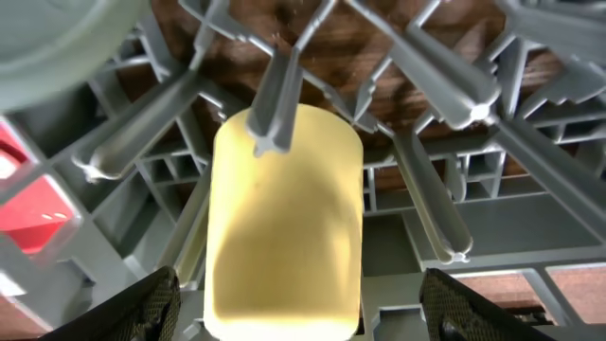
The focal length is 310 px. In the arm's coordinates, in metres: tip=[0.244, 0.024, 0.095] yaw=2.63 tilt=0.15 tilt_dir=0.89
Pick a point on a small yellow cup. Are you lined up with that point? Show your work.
Small yellow cup: at (283, 236)
Where the gripper would land: (300, 253)
Offset right in the picture ≈ -0.006 m
Offset up in the picture ≈ 0.002 m
Picture right, in the arm's axes = (cos(yaw), sin(yaw)) = (cos(2.63), sin(2.63)) = (-0.872, 0.490)
Picture up, in the arm's axes = (-sin(yaw), cos(yaw)) = (-0.490, -0.872)
Move = offset right × picture right + offset up × picture up = -0.006 × (-0.872, 0.490) + 0.002 × (-0.490, -0.872) = (0.004, -0.005) m
Target = tip + move = (0.244, 0.024) + (0.004, -0.005) = (0.248, 0.019) m
Distance to move = √(0.004² + (-0.005)²) = 0.006 m
Lined up (within 0.02 m)? 0.006 < 0.02, so yes
